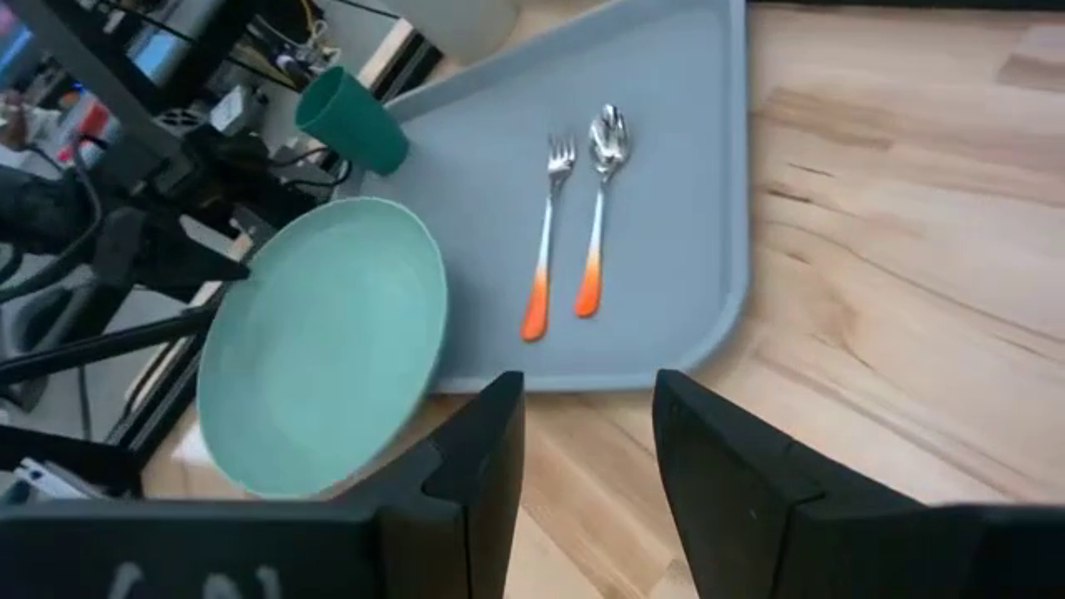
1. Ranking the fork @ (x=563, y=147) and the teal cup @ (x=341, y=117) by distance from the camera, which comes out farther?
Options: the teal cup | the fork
the teal cup
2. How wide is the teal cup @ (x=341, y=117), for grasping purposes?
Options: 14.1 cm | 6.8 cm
6.8 cm
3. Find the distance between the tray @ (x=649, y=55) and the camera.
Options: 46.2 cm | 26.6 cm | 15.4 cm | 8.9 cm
46.2 cm
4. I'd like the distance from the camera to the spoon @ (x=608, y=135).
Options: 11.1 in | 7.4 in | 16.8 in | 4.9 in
16.8 in
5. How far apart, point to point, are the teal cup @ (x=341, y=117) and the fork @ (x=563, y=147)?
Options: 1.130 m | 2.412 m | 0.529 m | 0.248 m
0.248 m
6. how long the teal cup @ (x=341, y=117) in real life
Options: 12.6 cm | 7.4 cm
12.6 cm
